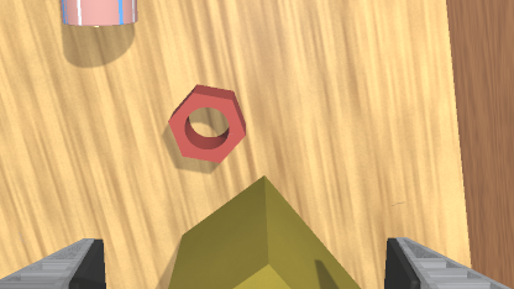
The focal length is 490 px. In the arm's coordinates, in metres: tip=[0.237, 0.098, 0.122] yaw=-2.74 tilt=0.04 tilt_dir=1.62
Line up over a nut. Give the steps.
Nut: pixel (200, 142)
Where the gripper would land: (248, 169)
Offset right in the image: about -0.019 m
Offset up in the image: about 0.015 m
Image right, in the arm's axes = (cos(yaw), sin(yaw)) = (cos(-2.74), sin(-2.74)) = (-0.920, -0.391)
Image up, in the arm's axes = (-sin(yaw), cos(yaw)) = (0.391, -0.920)
Move = offset right * image right + offset up * image up = -0.019 * (-0.920, -0.391) + 0.015 * (0.391, -0.920) = (0.023, -0.006) m
Goal = tip + move = (0.237, 0.098) + (0.023, -0.006) = (0.260, 0.092) m
Distance to move = sqrt(0.023^2 + (-0.006)^2) = 0.024 m
Already lined up (within 0.02 m)? 0.024 >= 0.02, so no
